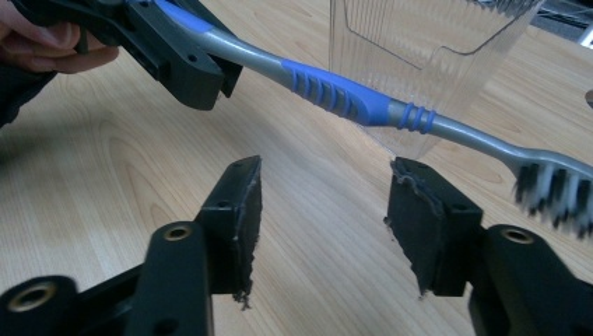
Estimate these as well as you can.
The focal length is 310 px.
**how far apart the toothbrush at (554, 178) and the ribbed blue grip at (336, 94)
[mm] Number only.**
61

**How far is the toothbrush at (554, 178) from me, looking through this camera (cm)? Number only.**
7.6

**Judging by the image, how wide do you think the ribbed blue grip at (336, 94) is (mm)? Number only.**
11

